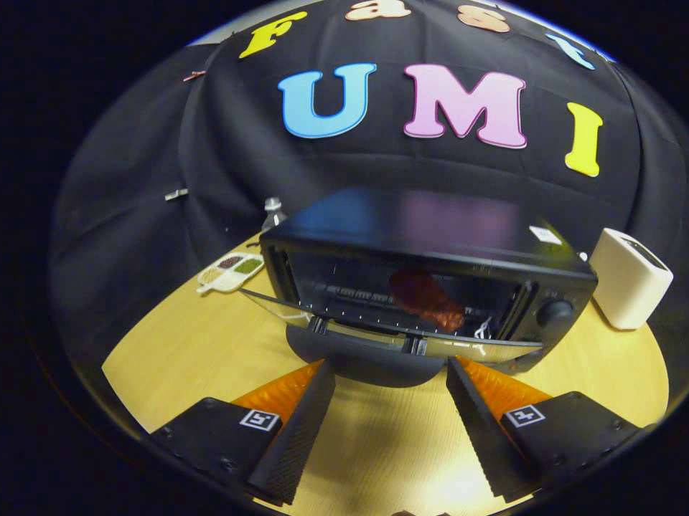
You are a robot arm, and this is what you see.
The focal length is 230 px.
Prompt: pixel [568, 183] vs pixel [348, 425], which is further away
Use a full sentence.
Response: In terms of distance to the camera, between pixel [568, 183] and pixel [348, 425] the larger belongs to pixel [568, 183].

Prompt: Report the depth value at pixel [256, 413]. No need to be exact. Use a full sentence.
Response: Relative to the camera, pixel [256, 413] sits at a depth of 0.07 meters.

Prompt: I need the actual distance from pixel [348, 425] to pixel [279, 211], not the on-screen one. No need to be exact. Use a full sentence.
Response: Measured in 3D, the distance from pixel [348, 425] to pixel [279, 211] is 0.38 meters.

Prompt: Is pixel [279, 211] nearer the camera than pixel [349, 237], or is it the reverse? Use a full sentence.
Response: In the depth comparison of pixel [279, 211] and pixel [349, 237], the closer one is pixel [349, 237].

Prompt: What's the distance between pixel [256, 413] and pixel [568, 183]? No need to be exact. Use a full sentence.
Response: The distance from pixel [256, 413] to pixel [568, 183] is 0.87 meters.

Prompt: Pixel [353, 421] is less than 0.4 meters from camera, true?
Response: Yes

